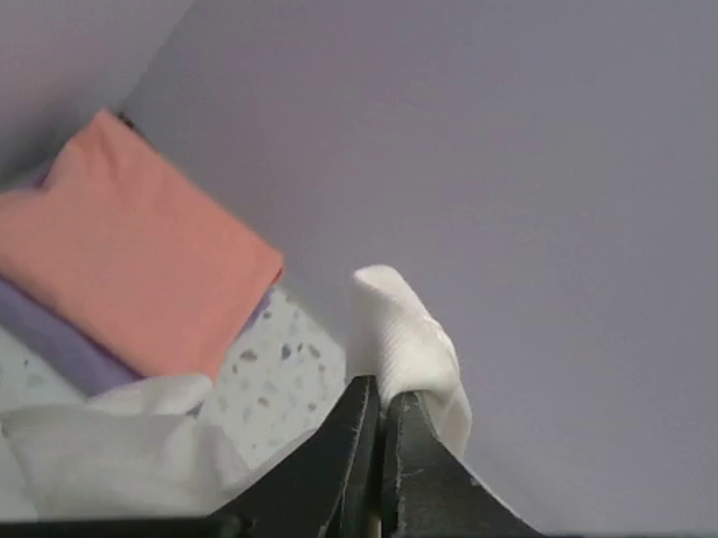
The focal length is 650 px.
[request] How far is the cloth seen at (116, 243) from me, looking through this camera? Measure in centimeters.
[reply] Approximately 59cm.
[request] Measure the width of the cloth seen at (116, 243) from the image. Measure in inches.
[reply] Around 9in across.
